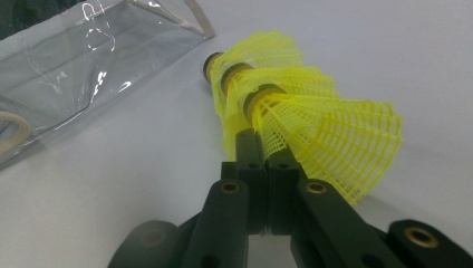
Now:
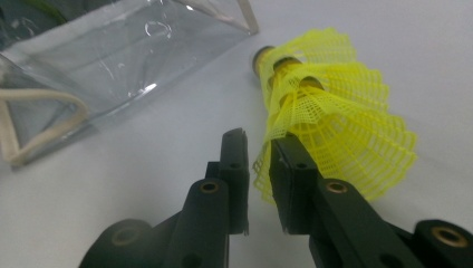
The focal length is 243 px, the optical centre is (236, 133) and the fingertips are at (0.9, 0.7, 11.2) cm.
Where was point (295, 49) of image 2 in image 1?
[244, 54]
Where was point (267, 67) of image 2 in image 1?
[218, 74]
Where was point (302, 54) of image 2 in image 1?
[252, 59]
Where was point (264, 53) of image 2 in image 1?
[214, 59]
